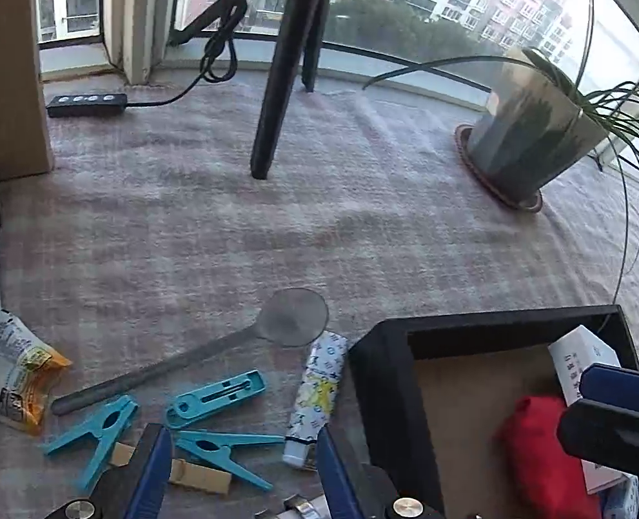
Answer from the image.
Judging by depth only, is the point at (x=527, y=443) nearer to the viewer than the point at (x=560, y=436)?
No.
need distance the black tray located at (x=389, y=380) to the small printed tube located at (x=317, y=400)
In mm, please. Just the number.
42
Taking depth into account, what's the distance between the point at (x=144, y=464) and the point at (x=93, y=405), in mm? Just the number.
114
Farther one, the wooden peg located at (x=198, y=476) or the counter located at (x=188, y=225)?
counter
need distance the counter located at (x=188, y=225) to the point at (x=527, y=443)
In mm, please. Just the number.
267
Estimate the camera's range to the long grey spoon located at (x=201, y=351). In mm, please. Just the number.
204
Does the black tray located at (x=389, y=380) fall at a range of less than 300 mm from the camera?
Yes.
